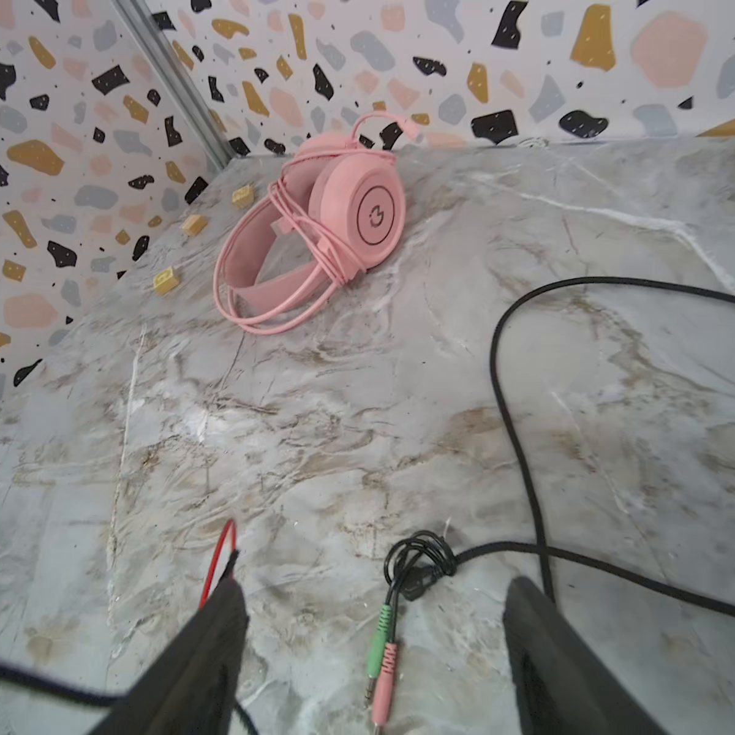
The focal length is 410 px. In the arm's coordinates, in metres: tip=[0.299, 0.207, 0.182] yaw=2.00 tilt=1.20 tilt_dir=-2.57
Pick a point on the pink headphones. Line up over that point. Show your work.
Pink headphones: at (337, 222)
Where the gripper would land: (482, 677)
Offset right in the picture ≈ -0.061 m
Offset up in the picture ≈ 0.311 m
Picture right, in the arm's axes = (cos(yaw), sin(yaw)) = (cos(2.00), sin(2.00)) = (-0.416, 0.909)
Picture up, in the arm's axes = (-sin(yaw), cos(yaw)) = (-0.909, -0.416)
Move = offset right × picture right + offset up × picture up = -0.061 × (-0.416, 0.909) + 0.311 × (-0.909, -0.416) = (-0.257, -0.185) m
New position = tip + move = (0.299, 0.207) + (-0.257, -0.185) = (0.042, 0.022) m
Distance to move = √((-0.257)² + (-0.185)²) = 0.317 m
Lined up before the move (within 0.02 m)? 0.317 ≥ 0.02, so no
